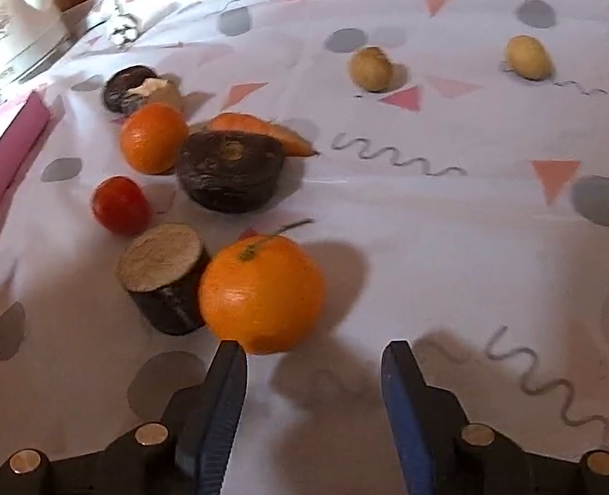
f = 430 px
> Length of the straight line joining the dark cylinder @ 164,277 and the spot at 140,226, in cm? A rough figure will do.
6 cm
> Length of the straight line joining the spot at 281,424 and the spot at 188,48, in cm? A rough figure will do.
31 cm
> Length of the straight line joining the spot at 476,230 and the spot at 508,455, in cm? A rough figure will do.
10 cm
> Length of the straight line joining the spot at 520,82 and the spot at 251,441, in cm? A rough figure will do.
23 cm
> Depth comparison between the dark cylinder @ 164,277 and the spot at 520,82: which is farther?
the spot at 520,82
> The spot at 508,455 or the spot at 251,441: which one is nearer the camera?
the spot at 508,455
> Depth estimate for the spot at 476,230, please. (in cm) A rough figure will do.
16 cm
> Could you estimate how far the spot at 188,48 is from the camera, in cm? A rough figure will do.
32 cm
